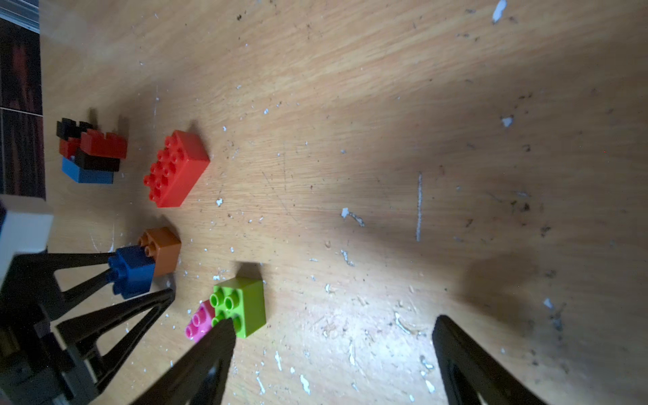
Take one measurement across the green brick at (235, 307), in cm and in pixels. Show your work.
Actual size: about 3.6 cm
Opposite edges: (214, 310), (264, 305)
Size in pixels = sqrt((264 - 214)^2 + (310 - 305)^2) = 50 px
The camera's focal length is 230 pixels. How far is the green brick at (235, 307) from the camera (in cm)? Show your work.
Distance from the camera = focal length * actual size / size in pixels = 230 * 3.6 / 50 = 16.6 cm
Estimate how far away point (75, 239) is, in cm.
37.4
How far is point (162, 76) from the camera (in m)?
0.234
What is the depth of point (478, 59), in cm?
10.3
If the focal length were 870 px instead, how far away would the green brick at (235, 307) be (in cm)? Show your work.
Distance from the camera = focal length * actual size / size in pixels = 870 * 3.6 / 50 = 62.6 cm
